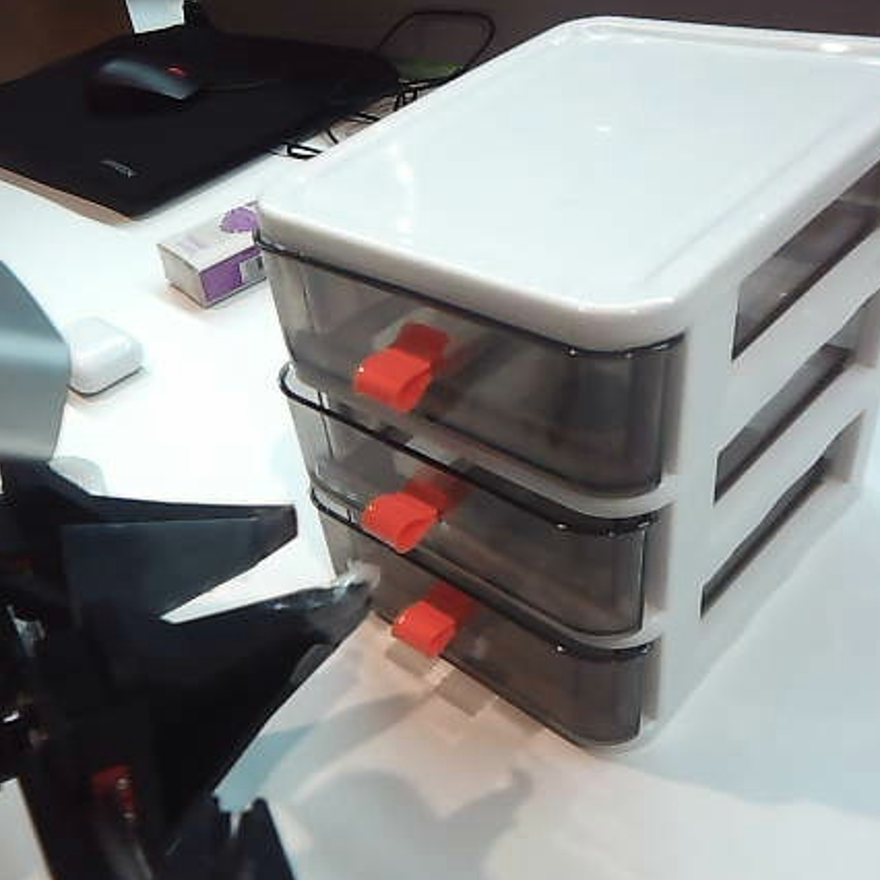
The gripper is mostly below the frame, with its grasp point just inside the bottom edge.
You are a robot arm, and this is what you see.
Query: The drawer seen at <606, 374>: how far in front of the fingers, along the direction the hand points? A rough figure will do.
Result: approximately 13 centimetres
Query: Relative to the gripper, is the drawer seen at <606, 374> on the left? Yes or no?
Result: no
